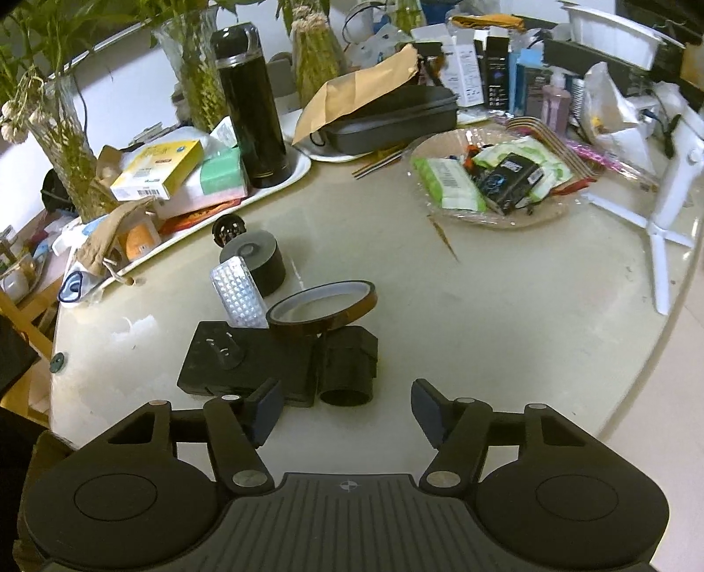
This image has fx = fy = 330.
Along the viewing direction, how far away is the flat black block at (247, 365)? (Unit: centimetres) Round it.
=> 23
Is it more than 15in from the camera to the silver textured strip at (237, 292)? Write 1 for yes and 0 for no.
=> 0
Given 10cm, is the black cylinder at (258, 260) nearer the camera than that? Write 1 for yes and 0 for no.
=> 0
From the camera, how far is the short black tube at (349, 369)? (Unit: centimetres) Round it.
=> 21
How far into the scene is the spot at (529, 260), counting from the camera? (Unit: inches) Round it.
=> 12
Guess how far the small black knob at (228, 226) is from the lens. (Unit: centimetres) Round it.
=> 36
